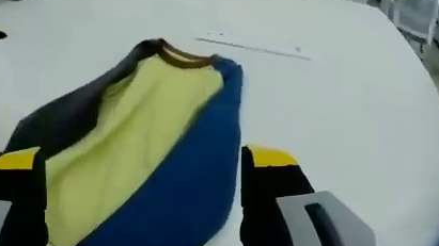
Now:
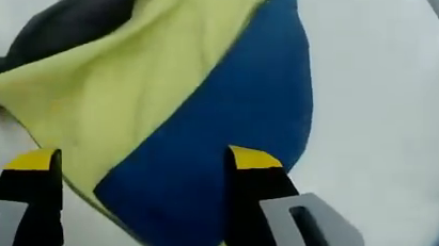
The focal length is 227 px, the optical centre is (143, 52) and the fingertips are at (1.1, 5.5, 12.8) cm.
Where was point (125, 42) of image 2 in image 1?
[90, 151]
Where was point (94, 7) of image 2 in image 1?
[65, 119]
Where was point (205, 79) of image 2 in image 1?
[149, 177]
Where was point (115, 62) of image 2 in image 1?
[83, 166]
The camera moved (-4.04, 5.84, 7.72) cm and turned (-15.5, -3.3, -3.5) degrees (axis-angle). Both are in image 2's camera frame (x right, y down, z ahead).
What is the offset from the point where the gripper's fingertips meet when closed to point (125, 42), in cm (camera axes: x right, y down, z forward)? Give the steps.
Same point in image 1: (90, 151)
Lens distortion: too large to triangulate
Depth: about 23.4 cm
Right of the camera = (x - centre x) * depth / focal length = (125 - 143) * 23.4 / 227 = -1.9 cm
Down from the camera = (y - centre y) * depth / focal length = (42 - 52) * 23.4 / 227 = -1.0 cm
From the fingertips = (right, down, depth) - fingertips = (-1.9, -1.0, 23.4) - (1.1, 5.5, 12.8) = (-3.0, -6.5, 10.6) cm
Would the fingertips close on that exact spot? no
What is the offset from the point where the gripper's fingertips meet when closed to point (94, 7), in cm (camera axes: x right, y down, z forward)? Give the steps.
Same point in image 1: (65, 119)
Lens distortion: too large to triangulate
Depth: about 27.3 cm
Right of the camera: about -6.0 cm
Down from the camera: about -5.6 cm
From the fingertips = (right, down, depth) - fingertips = (-6.0, -5.6, 27.3) - (1.1, 5.5, 12.8) = (-7.1, -11.1, 14.5) cm
Would the fingertips close on that exact spot? no
